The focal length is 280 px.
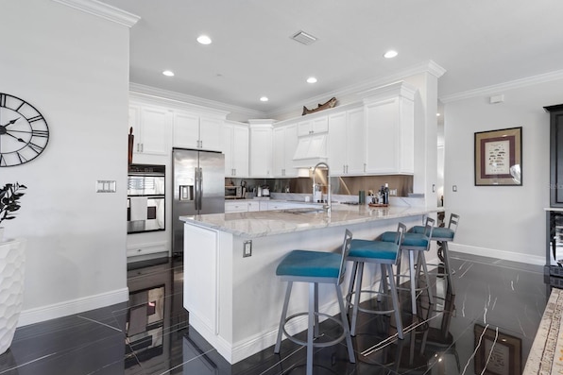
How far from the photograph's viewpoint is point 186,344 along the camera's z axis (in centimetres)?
214

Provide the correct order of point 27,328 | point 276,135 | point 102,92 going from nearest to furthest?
point 27,328 < point 102,92 < point 276,135

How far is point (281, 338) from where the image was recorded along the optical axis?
2188 millimetres

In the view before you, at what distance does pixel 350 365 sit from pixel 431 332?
2.92 ft

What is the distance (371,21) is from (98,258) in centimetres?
367

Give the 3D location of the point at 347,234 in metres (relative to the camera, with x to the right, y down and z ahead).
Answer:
(0.45, 0.32, 1.93)

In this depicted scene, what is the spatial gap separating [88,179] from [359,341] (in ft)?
9.21

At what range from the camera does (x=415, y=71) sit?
161 inches

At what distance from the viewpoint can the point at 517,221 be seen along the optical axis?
15.2 feet

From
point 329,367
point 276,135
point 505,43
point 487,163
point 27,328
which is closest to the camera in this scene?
point 329,367

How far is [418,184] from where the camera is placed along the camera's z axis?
4110 millimetres

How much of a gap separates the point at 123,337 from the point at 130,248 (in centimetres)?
234

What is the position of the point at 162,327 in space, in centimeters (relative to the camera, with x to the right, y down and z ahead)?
(-101, 119, 239)

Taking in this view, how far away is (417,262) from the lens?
128 inches

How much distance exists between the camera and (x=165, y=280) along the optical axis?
3582 millimetres

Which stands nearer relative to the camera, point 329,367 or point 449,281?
point 329,367

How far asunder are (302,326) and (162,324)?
1.21 m

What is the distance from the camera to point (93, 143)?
271 cm

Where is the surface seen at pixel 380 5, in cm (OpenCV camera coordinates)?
(94, -175, 271)

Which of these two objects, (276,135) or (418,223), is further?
(276,135)

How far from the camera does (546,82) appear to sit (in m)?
4.32

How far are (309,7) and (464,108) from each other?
394 centimetres

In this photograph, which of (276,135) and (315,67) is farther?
(276,135)
